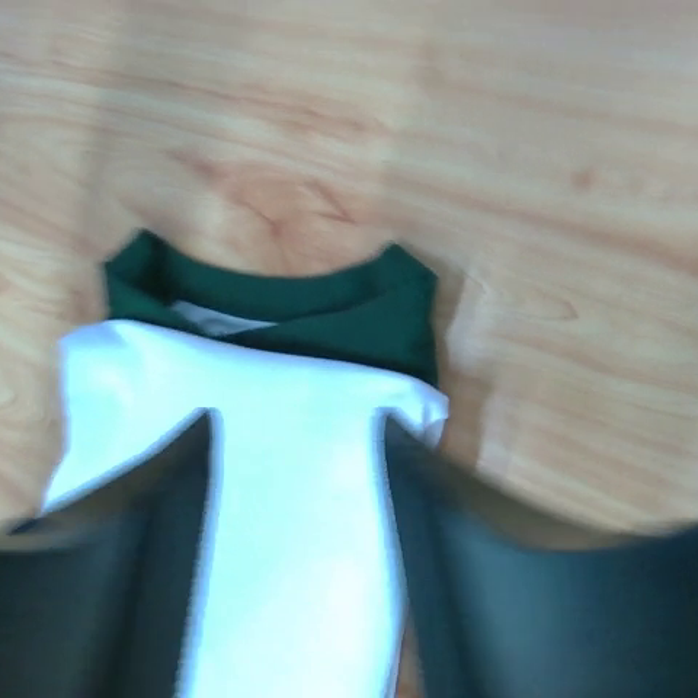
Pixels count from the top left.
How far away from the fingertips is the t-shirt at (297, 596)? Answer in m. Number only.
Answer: 0.126
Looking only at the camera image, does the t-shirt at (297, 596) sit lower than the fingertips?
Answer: yes
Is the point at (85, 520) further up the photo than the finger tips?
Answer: no
